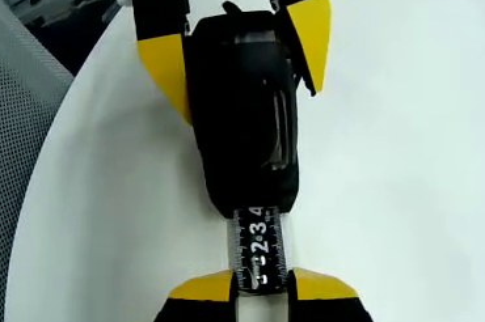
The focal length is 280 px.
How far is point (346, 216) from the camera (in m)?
0.14
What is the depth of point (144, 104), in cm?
20.6
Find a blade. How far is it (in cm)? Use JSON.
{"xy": [258, 245], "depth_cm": 12.3}
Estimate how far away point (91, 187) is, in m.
0.16
